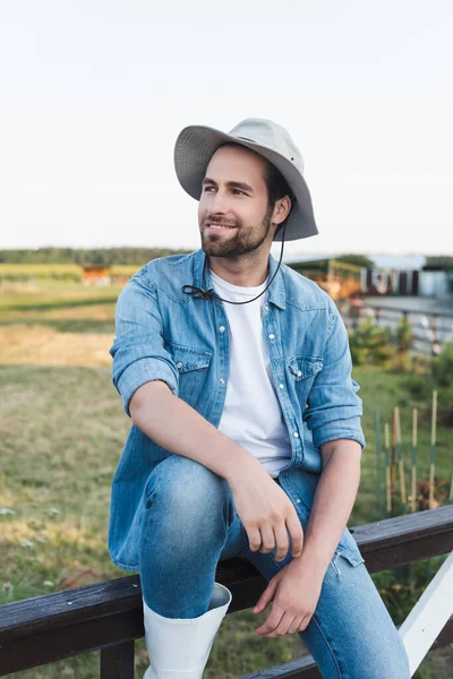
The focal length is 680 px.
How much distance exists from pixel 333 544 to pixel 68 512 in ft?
10.7

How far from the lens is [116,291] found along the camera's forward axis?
10.5 m

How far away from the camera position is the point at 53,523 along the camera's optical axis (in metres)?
3.97

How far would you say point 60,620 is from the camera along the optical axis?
1036mm

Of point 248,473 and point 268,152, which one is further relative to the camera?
point 268,152

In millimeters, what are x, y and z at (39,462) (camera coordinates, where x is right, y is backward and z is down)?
(-1381, -5016, 905)

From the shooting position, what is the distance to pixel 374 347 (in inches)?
363

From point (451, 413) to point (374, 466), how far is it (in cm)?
134

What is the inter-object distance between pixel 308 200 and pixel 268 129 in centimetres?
20

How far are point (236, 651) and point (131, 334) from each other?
216 cm

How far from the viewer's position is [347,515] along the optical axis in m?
1.25

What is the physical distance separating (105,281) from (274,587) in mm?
9110

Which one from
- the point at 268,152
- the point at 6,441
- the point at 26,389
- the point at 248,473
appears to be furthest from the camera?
the point at 26,389

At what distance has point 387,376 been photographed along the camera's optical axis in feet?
28.2

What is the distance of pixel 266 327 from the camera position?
1389mm

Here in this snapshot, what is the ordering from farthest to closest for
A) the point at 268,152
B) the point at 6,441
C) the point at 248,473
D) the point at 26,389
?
1. the point at 26,389
2. the point at 6,441
3. the point at 268,152
4. the point at 248,473

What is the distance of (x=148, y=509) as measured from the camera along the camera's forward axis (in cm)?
104

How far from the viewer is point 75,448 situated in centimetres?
539

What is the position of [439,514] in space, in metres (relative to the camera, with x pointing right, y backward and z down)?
(0.48, -1.53, 0.39)

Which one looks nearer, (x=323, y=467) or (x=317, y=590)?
(x=317, y=590)

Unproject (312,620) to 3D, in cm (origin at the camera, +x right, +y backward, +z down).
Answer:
(15, -120, 50)

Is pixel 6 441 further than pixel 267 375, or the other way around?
pixel 6 441

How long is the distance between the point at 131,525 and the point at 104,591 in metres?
0.16
